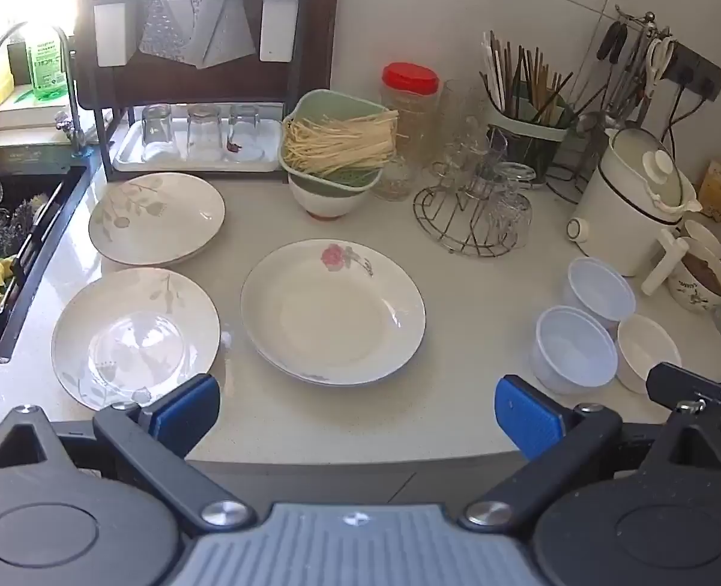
1. When you look at this photo, can you tell me which of the two, the point at 385,9 or the point at 517,343, is positioned farther away from the camera that took it?
point at 385,9
2. Work out how far the point at 634,241 is from the camera's viewpoint. [millimetres]
613
3. Determine whether the point at 205,362 or the point at 597,28 is closer to the camera.
point at 205,362
4. Is the point at 638,170 nearer than 1000 millimetres to the camera or not?
yes
5. For this image, determine the depth of the point at 478,368. [millimetres]
502
6. Estimate how far the point at 634,241 lies from the point at 478,368 in the physical scene. [millimetres]
359
